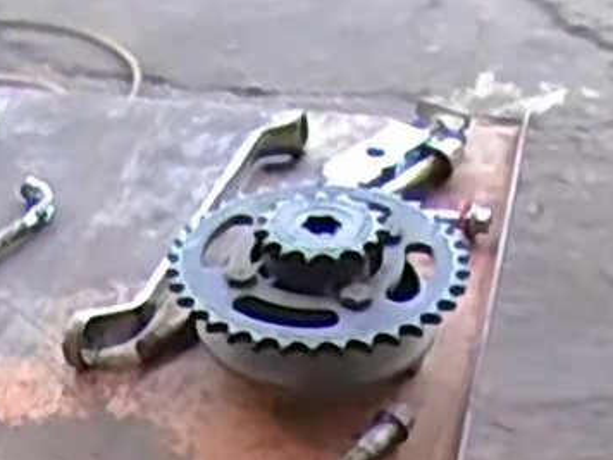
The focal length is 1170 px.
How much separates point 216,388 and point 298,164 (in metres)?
0.22

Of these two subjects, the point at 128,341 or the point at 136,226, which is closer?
the point at 128,341

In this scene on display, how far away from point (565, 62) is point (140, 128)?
1.24 m

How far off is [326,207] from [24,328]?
17.6cm

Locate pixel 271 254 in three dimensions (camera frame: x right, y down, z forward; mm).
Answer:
(-17, 11, 553)

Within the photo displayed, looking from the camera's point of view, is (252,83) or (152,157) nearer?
(152,157)

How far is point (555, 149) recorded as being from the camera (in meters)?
1.64

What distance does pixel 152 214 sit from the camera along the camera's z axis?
0.70 meters

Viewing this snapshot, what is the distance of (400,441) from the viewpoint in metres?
0.53

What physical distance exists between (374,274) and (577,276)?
0.84 meters

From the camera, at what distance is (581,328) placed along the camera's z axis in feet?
4.14

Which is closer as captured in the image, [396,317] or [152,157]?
[396,317]

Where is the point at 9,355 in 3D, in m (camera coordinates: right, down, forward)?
(-0.154, 0.065, 0.594)

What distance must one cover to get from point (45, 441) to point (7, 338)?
8.4cm

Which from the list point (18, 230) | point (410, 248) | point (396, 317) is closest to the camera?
point (396, 317)

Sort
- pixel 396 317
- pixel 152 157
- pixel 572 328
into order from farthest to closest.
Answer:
pixel 572 328 → pixel 152 157 → pixel 396 317

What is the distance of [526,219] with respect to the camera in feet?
4.81

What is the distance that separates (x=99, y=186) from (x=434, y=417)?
0.29 meters

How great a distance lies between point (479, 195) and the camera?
741 millimetres

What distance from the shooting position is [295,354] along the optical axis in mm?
513

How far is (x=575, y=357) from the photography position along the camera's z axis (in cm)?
123.0

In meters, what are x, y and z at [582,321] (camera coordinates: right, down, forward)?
(0.291, 0.097, 1.276)

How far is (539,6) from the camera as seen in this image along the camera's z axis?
202.1cm
